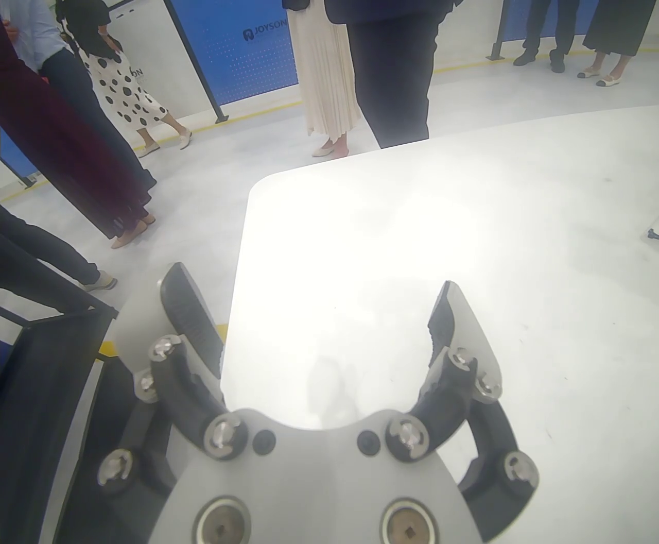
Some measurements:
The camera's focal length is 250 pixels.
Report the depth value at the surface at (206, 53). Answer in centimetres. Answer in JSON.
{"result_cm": 215.7}
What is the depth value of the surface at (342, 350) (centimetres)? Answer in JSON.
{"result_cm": 25.0}
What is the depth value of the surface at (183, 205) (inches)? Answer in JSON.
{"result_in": 66.7}
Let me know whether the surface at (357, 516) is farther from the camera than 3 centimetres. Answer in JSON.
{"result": true}
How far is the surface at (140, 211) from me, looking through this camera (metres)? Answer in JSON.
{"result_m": 1.458}
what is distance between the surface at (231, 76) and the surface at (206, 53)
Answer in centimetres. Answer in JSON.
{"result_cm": 27.3}
